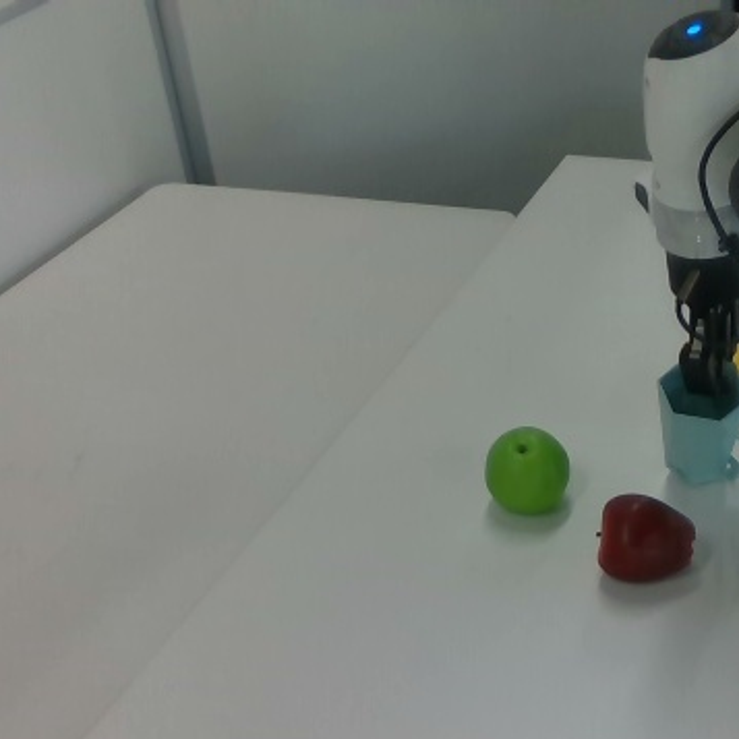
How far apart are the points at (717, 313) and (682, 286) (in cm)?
4.2
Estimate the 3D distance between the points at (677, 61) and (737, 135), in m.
0.077
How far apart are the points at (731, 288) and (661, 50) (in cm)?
21.4
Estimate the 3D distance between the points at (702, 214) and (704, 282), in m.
0.072
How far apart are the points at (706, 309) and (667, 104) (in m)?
0.194
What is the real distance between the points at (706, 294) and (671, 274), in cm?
3.6
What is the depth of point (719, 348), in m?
1.130
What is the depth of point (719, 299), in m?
1.068
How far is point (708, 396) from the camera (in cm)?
117.4
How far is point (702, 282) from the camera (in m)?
1.058
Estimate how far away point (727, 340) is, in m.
1.115
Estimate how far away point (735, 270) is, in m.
1.052
